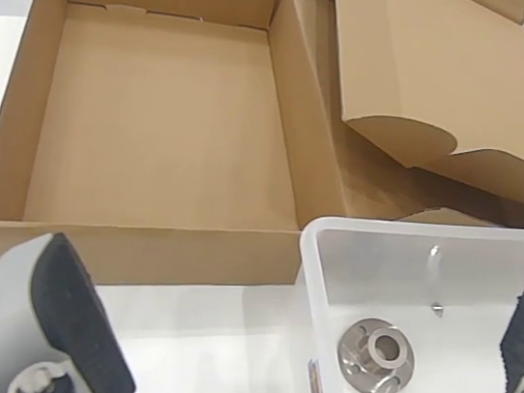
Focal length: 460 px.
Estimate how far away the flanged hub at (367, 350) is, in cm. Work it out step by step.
True size ≈ 5.7 cm
Edges: (346, 329), (404, 387)
Size in pixels = √((404 - 346)² + (387 - 329)²) = 82 px
Depth = focal length × true size / size in pixels = 460 × 5.7 / 82 = 32.0 cm
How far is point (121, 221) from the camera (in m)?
0.349
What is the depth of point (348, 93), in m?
0.297
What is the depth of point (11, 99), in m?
0.307
